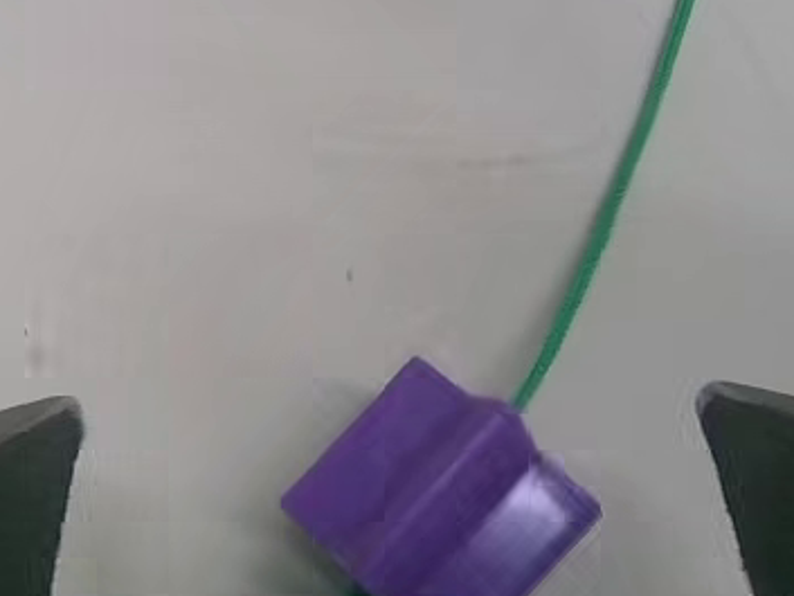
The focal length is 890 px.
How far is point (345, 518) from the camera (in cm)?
11.0
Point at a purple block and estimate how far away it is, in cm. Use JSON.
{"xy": [435, 500], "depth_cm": 10.5}
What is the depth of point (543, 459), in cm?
11.0
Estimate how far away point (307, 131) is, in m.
0.15
